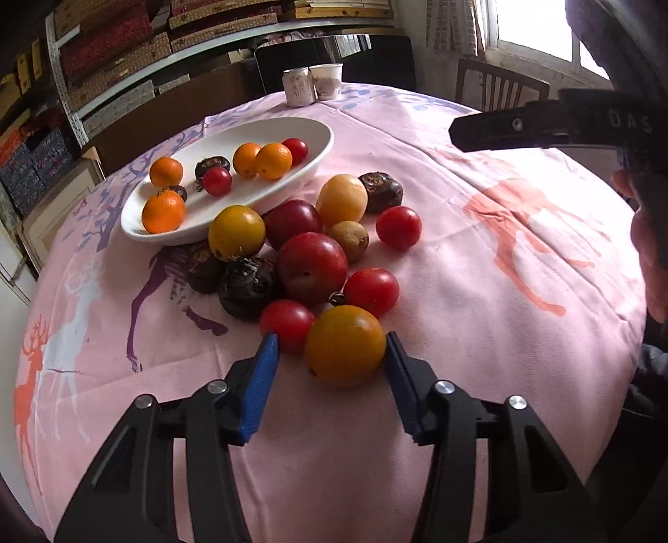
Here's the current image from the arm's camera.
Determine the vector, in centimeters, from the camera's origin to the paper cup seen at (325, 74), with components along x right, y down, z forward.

-0.9, -42.5, 42.4

